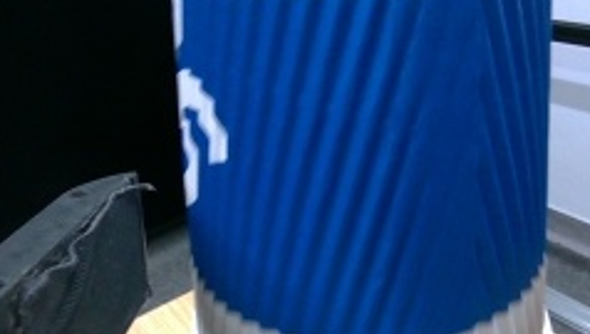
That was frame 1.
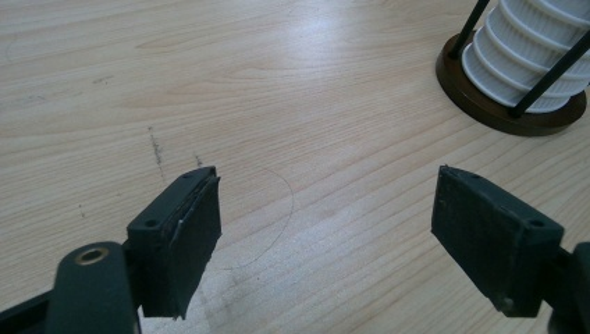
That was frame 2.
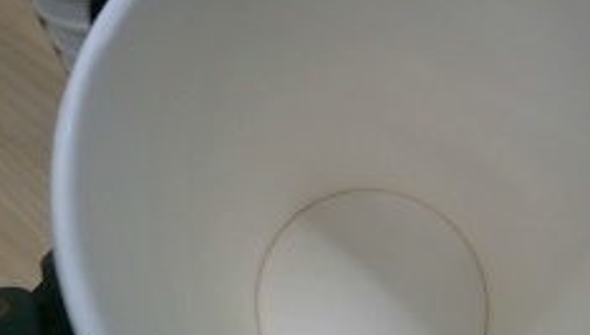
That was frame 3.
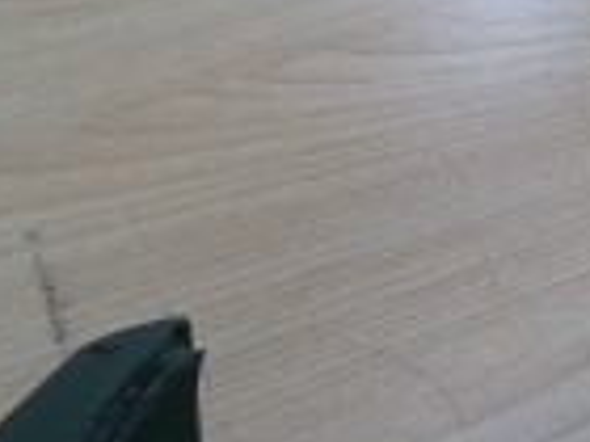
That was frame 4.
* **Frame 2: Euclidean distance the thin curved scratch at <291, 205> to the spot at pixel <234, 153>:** 4.6cm.
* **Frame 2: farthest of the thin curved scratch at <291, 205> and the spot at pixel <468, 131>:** The spot at pixel <468, 131>.
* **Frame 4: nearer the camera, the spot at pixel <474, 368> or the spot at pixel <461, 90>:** The spot at pixel <474, 368>.
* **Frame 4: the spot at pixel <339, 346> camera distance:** 17.3cm.
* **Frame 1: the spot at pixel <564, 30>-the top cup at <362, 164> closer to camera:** The top cup at <362, 164>.
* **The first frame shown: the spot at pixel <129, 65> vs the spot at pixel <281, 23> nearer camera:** The spot at pixel <281, 23>.
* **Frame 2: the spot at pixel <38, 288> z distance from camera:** 13.0cm.
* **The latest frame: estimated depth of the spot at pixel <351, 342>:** 17.4cm.
